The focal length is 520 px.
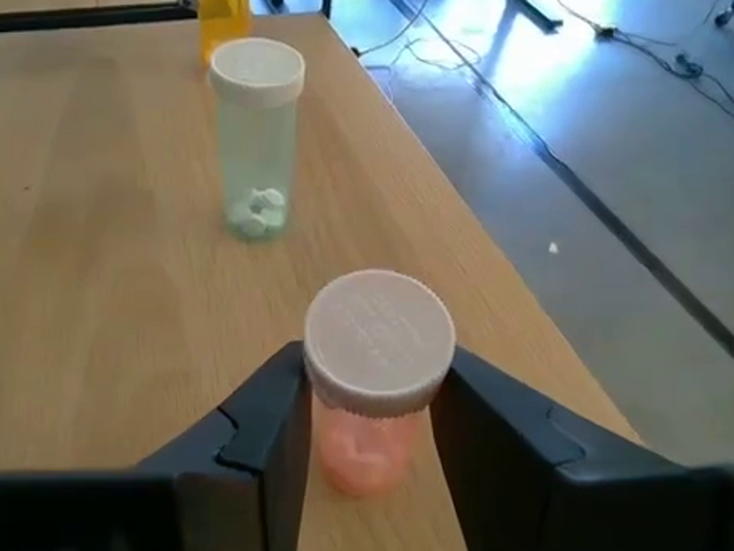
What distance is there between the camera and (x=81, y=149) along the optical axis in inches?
7.70

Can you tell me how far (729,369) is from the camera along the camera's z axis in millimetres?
1467

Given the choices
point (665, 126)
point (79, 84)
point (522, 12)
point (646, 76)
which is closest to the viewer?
point (79, 84)

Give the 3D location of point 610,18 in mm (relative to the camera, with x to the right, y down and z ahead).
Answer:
(1295, -1371, 2858)

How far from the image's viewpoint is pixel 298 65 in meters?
0.143

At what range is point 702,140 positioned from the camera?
7.259 feet

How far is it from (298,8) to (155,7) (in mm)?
2118

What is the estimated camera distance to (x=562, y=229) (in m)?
1.725

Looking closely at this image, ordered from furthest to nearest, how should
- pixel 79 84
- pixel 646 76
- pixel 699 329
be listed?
pixel 646 76, pixel 699 329, pixel 79 84

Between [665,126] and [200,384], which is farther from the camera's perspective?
[665,126]

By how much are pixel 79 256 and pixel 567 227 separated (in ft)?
5.712

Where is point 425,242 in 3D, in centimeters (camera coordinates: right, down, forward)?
(2.1, -1.2, 19.4)

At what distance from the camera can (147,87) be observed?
227mm

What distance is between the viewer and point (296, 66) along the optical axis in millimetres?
142

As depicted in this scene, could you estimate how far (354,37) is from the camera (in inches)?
92.24

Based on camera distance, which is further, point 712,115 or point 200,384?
point 712,115

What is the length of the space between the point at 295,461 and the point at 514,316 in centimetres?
11.8

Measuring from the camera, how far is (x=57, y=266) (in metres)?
0.160

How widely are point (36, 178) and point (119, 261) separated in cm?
5.4

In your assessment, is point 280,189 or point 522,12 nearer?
point 280,189

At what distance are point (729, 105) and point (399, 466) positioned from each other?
9.610ft

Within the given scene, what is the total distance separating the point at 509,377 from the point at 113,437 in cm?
10.3

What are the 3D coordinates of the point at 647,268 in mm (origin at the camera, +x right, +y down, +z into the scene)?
(862, -22, 1670)
